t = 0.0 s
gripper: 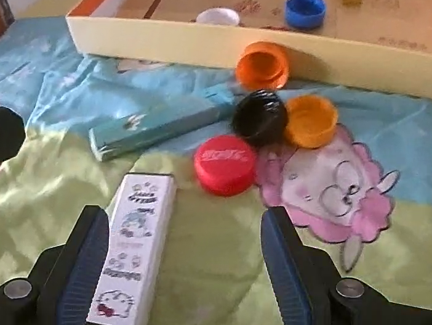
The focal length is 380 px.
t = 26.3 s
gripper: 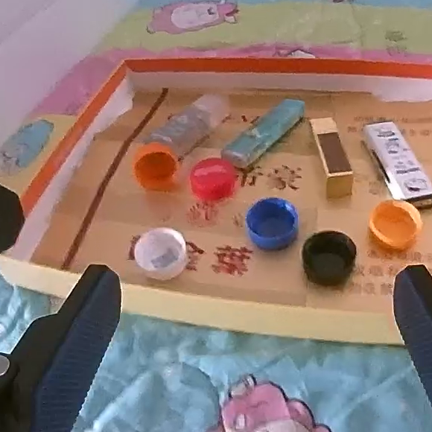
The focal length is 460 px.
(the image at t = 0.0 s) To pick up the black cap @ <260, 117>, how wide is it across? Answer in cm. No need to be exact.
3
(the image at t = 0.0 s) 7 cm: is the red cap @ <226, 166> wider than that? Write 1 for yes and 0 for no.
0
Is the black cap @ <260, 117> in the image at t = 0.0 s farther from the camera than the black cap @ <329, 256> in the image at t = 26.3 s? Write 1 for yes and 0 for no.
0
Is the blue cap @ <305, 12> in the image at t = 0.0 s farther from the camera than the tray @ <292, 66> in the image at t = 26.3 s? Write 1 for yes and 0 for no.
0
